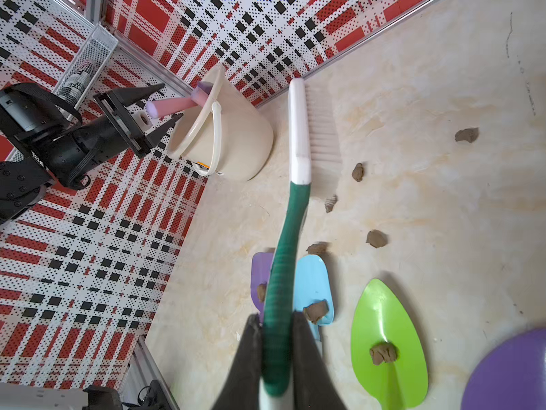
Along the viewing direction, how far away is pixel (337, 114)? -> Approximately 42.9 centimeters.
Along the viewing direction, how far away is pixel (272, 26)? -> Approximately 54.4 centimeters.
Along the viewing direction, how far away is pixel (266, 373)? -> Approximately 7.4 centimeters.
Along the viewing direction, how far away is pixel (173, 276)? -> Approximately 69.8 centimeters.
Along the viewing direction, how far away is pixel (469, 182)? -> Approximately 23.5 centimeters.
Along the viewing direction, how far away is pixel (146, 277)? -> Approximately 72.1 centimeters.
